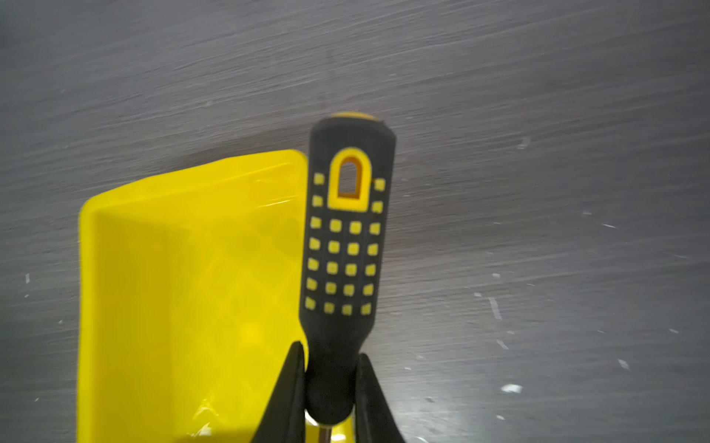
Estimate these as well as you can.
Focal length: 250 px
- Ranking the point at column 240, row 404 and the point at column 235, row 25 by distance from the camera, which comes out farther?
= point at column 235, row 25
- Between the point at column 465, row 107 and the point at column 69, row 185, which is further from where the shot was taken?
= point at column 69, row 185
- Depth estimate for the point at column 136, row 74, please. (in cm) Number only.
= 29.3
